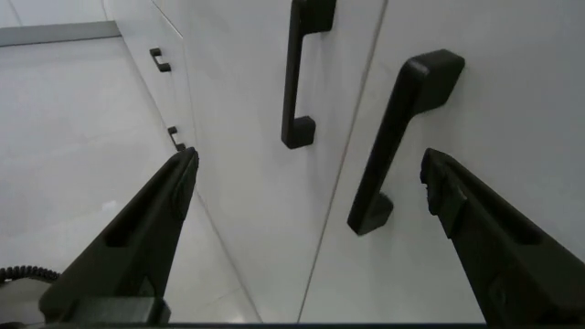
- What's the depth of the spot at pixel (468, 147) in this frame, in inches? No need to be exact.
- 5 in
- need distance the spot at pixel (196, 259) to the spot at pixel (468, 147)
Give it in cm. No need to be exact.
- 75 cm
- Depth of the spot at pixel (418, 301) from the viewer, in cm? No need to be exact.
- 17 cm
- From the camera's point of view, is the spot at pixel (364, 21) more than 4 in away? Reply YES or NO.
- YES
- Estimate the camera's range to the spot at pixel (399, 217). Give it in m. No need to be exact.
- 0.16 m
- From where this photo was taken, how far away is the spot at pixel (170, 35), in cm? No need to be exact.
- 52 cm
